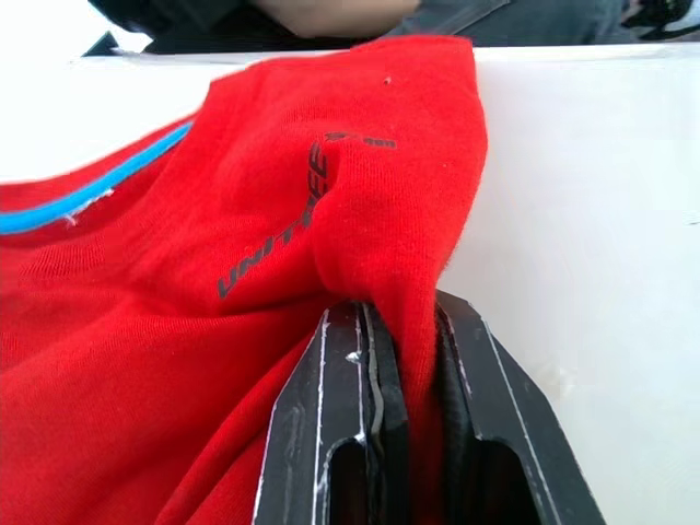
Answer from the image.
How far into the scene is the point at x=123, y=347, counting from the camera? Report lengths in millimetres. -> It's about 98 mm away.
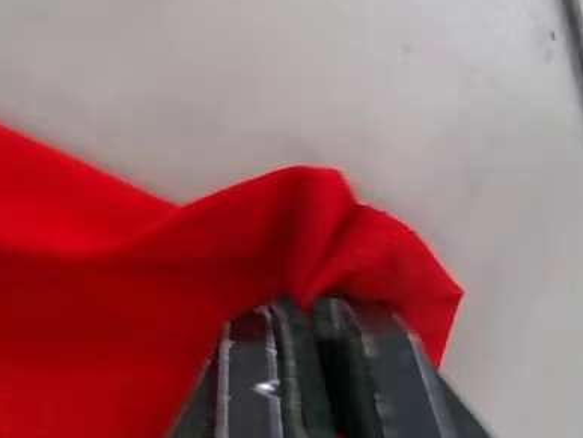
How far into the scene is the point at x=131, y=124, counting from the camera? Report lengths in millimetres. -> It's about 94 mm away.
